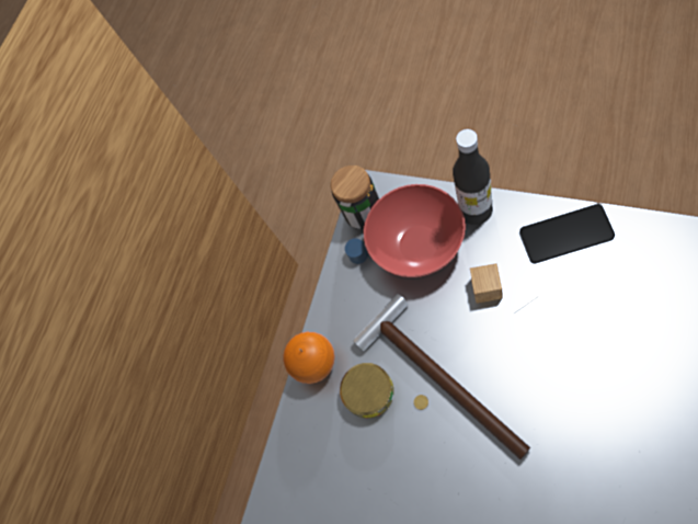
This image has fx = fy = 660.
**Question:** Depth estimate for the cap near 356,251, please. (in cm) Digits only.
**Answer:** 115.7

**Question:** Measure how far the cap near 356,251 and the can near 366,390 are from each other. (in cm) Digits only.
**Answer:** 24.8

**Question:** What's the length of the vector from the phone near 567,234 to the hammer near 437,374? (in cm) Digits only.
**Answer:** 32.8

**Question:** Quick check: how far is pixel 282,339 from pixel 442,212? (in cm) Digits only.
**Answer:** 86.2

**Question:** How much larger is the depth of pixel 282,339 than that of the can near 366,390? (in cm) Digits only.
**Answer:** 82.8

